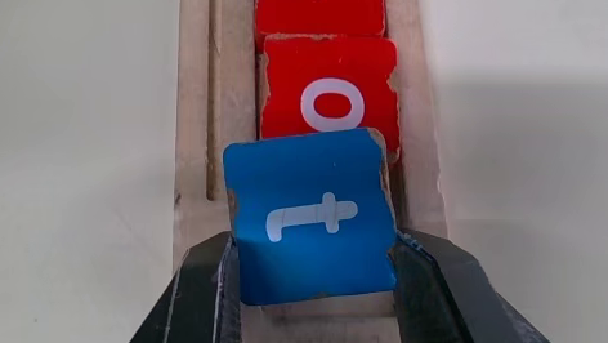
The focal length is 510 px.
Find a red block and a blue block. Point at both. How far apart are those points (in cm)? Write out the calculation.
Red block: at (329, 83), depth ≈ 11.1 cm
Blue block: at (314, 225), depth ≈ 9.5 cm
Difference across the image ≈ 3.1 cm
Depth difference = 11.1 - 9.5 = 1.6 cm
Total distance = √(difference across the image² + depth difference²) = √(3.1² + 1.6²) = 3.5 cm
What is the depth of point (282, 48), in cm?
11.3
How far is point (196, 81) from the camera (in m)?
0.12
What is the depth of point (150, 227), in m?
0.11
